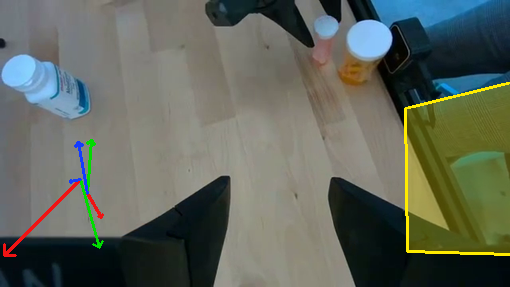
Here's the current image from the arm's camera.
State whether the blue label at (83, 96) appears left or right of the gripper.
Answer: left
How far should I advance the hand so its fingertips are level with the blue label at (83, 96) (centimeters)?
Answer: 24.7
